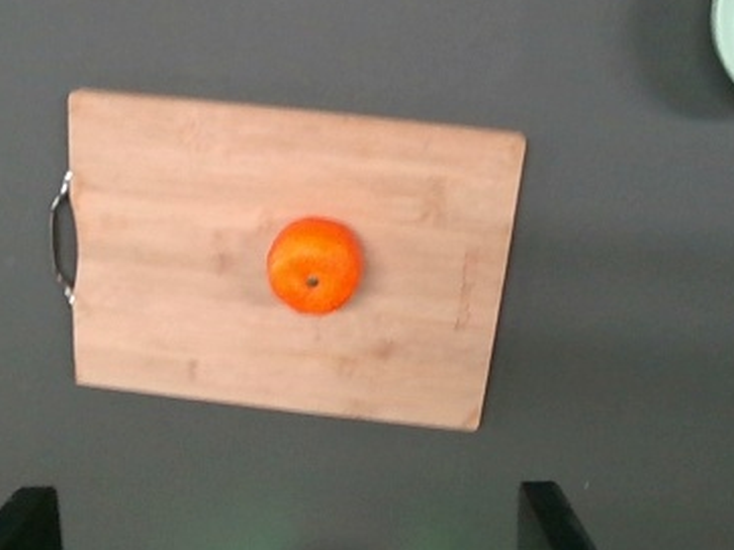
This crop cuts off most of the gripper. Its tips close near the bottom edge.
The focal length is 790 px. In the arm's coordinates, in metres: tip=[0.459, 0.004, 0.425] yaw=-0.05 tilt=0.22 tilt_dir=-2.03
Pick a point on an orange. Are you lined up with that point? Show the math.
Orange: at (316, 255)
Going straight down, the gripper lands at: (377, 158)
Error right in the picture ≈ -0.040 m
Error up in the picture ≈ -0.057 m
Picture right, in the arm's axes = (cos(yaw), sin(yaw)) = (cos(-0.05), sin(-0.05)) = (0.999, -0.050)
Picture up, in the arm's axes = (-sin(yaw), cos(yaw)) = (0.050, 0.999)
Move = error right × picture right + error up × picture up = -0.040 × (0.999, -0.050) + (-0.057) × (0.050, 0.999) = (-0.043, -0.055) m
Target = tip + move = (0.459, 0.004) + (-0.043, -0.055) = (0.416, -0.051) m
Length of the move = √((-0.043)² + (-0.055)²) = 0.070 m
Lined up (within 0.02 m)? 0.070 ≥ 0.02, so no
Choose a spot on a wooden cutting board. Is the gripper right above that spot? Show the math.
Wooden cutting board: at (185, 185)
Going straight down, the gripper lands at: (377, 158)
Error right in the picture ≈ -0.143 m
Error up in the picture ≈ -0.019 m
Picture right, in the arm's axes = (cos(yaw), sin(yaw)) = (cos(-0.05), sin(-0.05)) = (0.999, -0.050)
Picture up, in the arm's axes = (-sin(yaw), cos(yaw)) = (0.050, 0.999)
Move = error right × picture right + error up × picture up = -0.143 × (0.999, -0.050) + (-0.019) × (0.050, 0.999) = (-0.144, -0.012) m
Target = tip + move = (0.459, 0.004) + (-0.144, -0.012) = (0.315, -0.008) m
Length of the move = √((-0.144)² + (-0.012)²) = 0.144 m
Lined up (within 0.02 m)? 0.144 ≥ 0.02, so no
